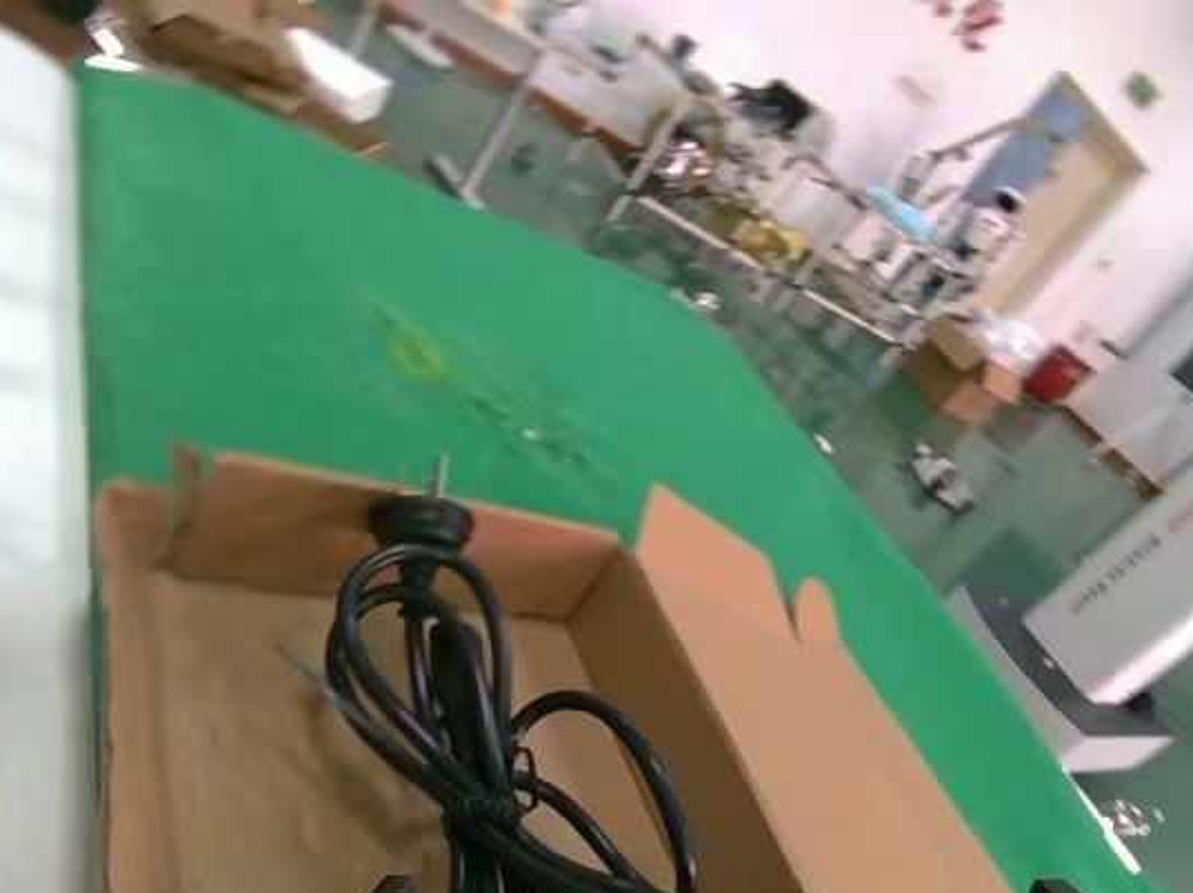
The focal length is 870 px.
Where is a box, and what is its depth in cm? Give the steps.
Pixel: (956, 372)
Edges: (926, 341), (995, 407)
Apparent span = √((995 − 926)² + (407 − 341)²) = 95 px
True span ≈ 58.7 cm
Distance = focal length × true span ÷ apparent span = 870 × 58.7 ÷ 95 = 537.6 cm
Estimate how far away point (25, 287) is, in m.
0.379
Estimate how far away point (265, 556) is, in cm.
31.1
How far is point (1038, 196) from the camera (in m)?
5.803
